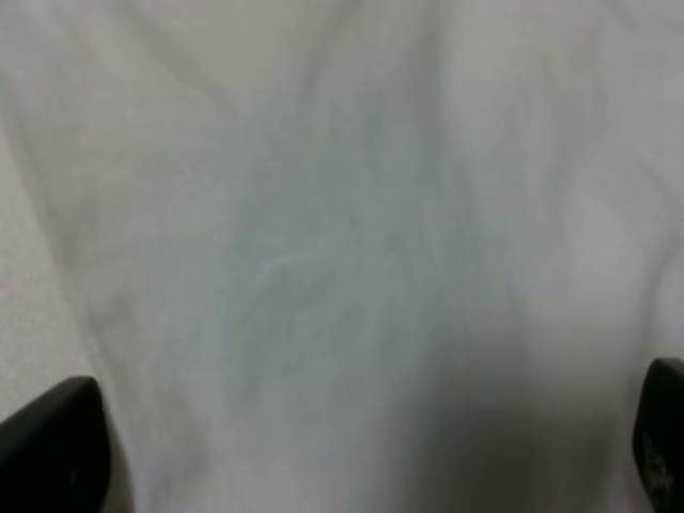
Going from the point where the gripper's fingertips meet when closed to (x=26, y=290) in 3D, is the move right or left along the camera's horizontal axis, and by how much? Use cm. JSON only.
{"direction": "left", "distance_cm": 6.3}

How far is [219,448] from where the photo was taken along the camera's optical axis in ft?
0.409

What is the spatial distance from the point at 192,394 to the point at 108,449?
0.063 feet

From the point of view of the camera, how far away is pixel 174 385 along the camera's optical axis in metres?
0.126

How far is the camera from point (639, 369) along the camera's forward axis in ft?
0.507

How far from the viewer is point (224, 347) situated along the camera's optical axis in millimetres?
128

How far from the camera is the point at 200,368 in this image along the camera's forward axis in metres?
0.127

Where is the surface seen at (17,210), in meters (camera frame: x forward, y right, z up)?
(0.122, -0.062, 0.010)

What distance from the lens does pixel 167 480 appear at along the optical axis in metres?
0.123

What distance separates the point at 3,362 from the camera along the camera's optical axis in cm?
11.7

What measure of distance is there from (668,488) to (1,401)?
117mm

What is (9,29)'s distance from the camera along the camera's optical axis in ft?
0.413

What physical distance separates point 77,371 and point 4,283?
0.067ft

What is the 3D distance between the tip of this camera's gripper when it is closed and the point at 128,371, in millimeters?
46

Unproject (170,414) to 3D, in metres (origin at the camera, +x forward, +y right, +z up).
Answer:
(0.125, -0.034, -0.029)

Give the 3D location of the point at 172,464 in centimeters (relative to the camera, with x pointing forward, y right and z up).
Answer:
(12.3, -3.3, -3.8)

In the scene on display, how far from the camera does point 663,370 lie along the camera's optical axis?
11.7 cm

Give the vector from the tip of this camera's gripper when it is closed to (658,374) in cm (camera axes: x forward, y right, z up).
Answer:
(-0.8, 5.2, 1.0)
